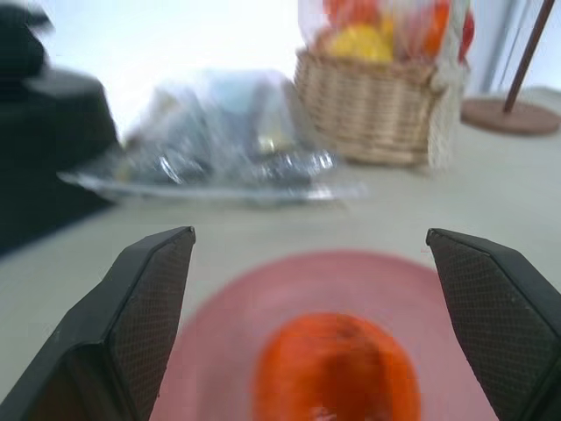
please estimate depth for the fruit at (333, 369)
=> 5.8 inches
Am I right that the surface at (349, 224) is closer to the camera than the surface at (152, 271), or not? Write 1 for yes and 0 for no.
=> 0
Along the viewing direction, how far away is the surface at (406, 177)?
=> 14.3 inches
